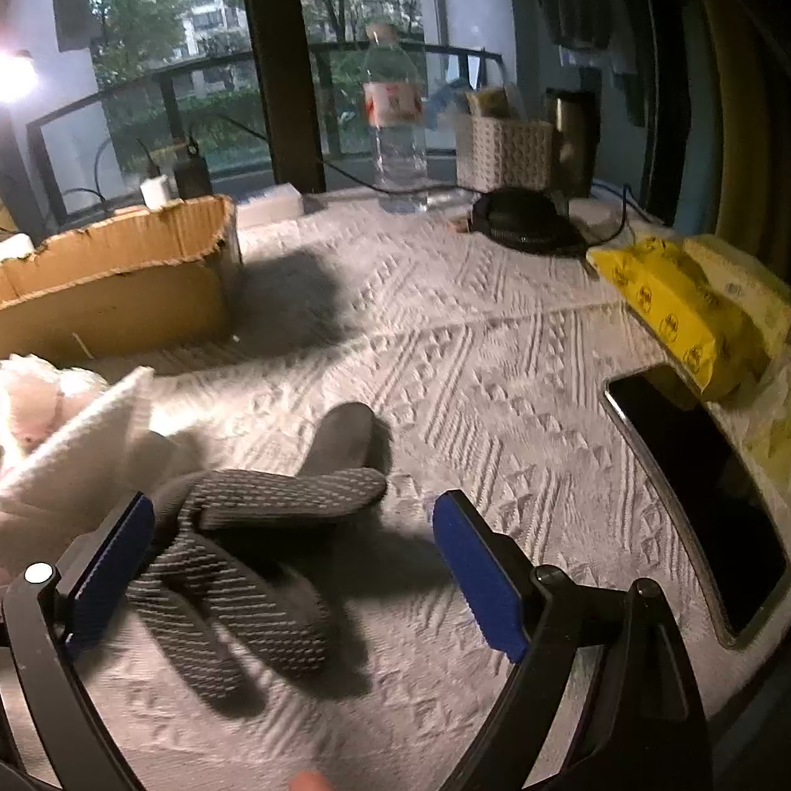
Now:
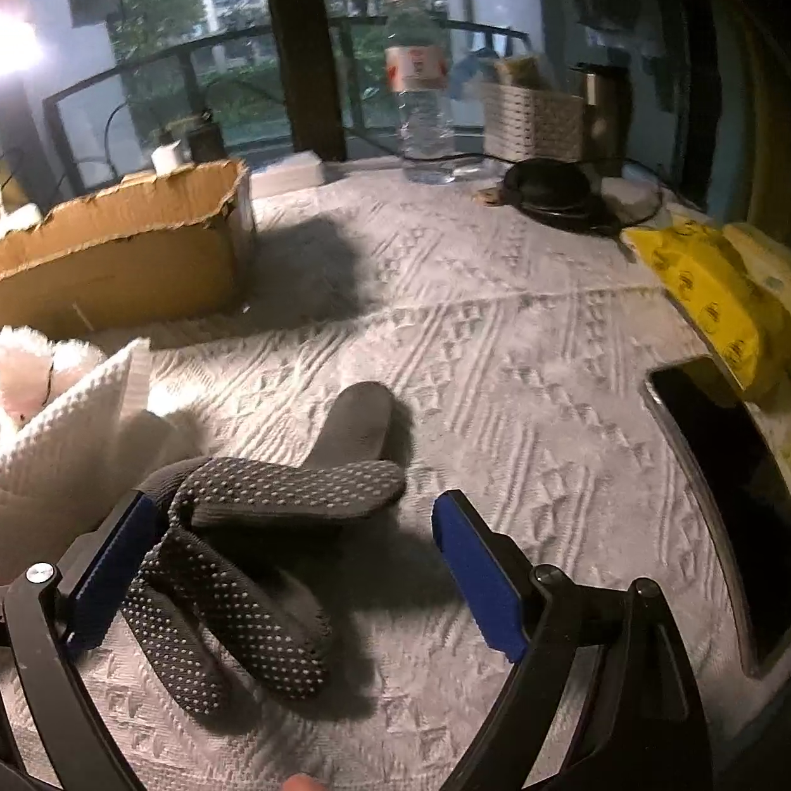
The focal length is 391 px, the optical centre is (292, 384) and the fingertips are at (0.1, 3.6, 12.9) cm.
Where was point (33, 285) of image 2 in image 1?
[34, 315]
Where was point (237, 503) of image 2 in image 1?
[243, 507]
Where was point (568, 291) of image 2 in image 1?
[533, 312]
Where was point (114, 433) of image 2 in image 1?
[124, 453]
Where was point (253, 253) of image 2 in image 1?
[240, 286]
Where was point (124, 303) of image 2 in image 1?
[122, 332]
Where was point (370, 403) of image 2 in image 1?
[353, 421]
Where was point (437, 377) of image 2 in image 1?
[412, 395]
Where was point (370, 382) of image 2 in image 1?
[352, 403]
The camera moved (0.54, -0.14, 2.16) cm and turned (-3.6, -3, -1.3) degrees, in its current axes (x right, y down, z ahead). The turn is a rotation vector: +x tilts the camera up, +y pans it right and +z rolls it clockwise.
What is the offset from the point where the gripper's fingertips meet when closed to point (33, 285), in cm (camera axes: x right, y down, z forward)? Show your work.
Same point in image 1: (34, 315)
Lens distortion: too large to triangulate
Depth ≈ 21.1 cm
Right of the camera ≈ -17.1 cm
Down from the camera ≈ -6.5 cm
From the fingertips = (right, down, depth) - fingertips = (-17.1, -6.5, 21.1) - (0.1, 3.6, 12.9) = (-17.2, -10.1, 8.2) cm
Between the fingers? no
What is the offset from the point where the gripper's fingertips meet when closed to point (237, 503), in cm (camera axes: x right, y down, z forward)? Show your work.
Same point in image 1: (243, 507)
Lens distortion: small
Without the rotation = (243, 507) rotated by (3.6, 3, 1.3) degrees = (262, 479)
Shift in x = 262 - 237 = 25 px
Pixels from centre = 262 - 292 = -30 px
Depth = (focal length * move right - pixels from centre * move ahead) / shift = (391 * 0.54 - (-30) * 2.16) / 25 = (211.14 - (-64.8)) / 25 = 275.94 / 25 = 11.0 cm
Right of the camera ≈ -1.6 cm
Down from the camera ≈ 3.5 cm
From the fingertips = (right, down, depth) - fingertips = (-1.6, 3.5, 11.0) - (0.1, 3.6, 12.9) = (-1.7, -0.1, -1.9) cm
Between the fingers? yes
